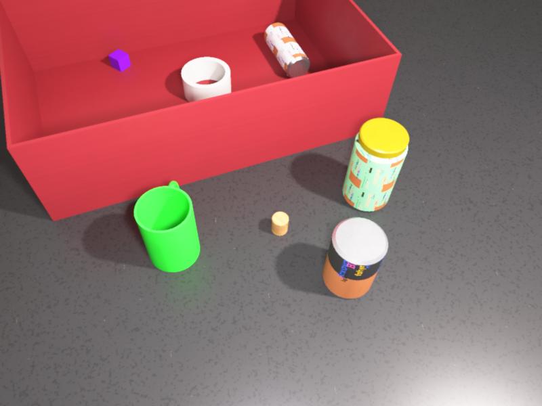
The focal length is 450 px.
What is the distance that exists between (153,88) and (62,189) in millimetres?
325

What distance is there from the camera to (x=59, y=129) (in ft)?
2.78

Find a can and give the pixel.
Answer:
(354, 257)

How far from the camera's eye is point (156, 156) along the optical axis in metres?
0.71

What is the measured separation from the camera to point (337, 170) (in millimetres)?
812

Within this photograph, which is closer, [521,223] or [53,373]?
[53,373]

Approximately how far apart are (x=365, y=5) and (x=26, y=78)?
794 mm

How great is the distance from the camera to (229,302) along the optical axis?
2.156 feet

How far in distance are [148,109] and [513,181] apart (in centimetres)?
69.0

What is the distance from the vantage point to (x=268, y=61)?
38.76 inches

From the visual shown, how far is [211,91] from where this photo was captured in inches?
34.03

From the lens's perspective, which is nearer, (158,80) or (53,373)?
(53,373)

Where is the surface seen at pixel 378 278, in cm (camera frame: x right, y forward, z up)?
(16.2, 68.8, -11.4)

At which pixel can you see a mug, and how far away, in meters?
(167, 216), 0.692 meters

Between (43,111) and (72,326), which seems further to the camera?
(43,111)

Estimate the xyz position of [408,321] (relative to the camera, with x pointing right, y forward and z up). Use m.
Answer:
(0.197, 0.649, -0.170)

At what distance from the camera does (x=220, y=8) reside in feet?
3.25

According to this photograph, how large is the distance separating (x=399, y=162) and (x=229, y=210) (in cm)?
28.1

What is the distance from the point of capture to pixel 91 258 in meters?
0.69
